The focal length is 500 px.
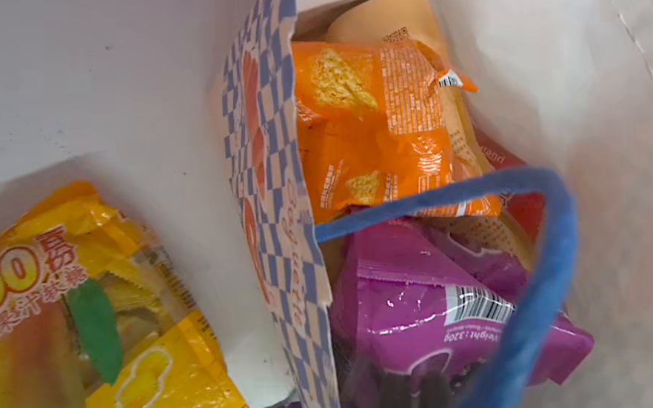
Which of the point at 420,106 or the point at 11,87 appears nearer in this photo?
the point at 420,106

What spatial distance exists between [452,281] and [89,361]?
0.680 feet

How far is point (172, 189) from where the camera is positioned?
391 millimetres

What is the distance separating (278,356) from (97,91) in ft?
0.748

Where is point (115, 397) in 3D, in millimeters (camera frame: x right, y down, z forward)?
(-113, 96, 315)

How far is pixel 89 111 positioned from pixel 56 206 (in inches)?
2.80

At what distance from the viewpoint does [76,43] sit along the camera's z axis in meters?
0.372

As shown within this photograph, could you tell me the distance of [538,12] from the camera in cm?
28.1

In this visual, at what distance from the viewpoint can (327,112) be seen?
0.260 m

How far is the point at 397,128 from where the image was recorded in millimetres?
258

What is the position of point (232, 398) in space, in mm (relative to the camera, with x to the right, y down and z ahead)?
(-54, 109, 343)

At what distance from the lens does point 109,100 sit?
14.91 inches

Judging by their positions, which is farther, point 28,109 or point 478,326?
point 28,109

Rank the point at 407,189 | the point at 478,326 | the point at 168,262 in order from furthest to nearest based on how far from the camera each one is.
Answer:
the point at 168,262 > the point at 407,189 > the point at 478,326

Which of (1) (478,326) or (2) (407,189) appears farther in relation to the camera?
(2) (407,189)

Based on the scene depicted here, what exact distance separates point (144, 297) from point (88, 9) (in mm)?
199

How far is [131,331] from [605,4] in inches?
13.21

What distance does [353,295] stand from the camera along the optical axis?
0.785 feet

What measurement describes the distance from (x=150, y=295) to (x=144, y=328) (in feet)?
0.059

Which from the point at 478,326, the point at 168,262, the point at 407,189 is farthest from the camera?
the point at 168,262

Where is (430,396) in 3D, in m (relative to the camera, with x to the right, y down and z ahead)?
(0.019, 0.030, 0.089)

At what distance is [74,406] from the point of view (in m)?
0.307

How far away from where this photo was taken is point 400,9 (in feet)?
0.934
